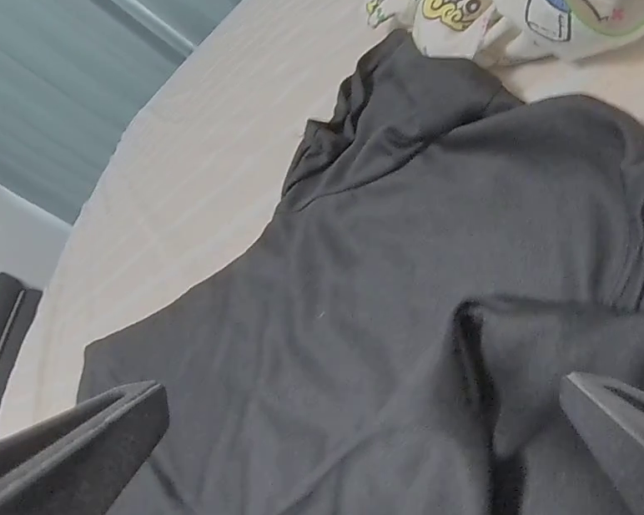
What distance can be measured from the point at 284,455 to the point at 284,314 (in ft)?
0.264

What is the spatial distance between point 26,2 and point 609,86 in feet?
6.537

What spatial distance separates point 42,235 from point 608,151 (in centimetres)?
286.7

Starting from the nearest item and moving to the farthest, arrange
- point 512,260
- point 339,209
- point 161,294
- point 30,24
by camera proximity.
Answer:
point 512,260
point 339,209
point 161,294
point 30,24

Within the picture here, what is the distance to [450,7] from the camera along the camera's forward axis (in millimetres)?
199

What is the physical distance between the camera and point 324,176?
0.287 metres

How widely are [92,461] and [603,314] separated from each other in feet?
0.485

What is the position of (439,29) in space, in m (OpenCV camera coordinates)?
(0.062, -0.120, 0.203)

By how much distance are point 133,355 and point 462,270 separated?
34.5 centimetres

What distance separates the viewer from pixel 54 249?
2408 millimetres

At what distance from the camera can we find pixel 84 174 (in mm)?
2148

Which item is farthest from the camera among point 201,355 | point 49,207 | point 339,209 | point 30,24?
point 49,207

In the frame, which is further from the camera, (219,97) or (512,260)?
(219,97)

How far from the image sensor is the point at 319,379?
8.65 inches

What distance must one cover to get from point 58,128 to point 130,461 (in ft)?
7.526

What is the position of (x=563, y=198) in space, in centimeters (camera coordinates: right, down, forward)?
(9.6, -2.1, 15.6)

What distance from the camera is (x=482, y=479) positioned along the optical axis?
13.8 centimetres

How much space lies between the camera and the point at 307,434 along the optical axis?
0.691 feet

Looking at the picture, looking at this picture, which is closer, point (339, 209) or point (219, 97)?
point (339, 209)

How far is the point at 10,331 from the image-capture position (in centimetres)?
207.7

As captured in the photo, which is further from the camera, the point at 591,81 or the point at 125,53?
the point at 125,53

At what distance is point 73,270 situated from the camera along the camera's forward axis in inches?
35.55

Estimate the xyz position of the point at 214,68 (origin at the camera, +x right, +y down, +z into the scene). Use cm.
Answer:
(-22.5, -37.8, 81.4)
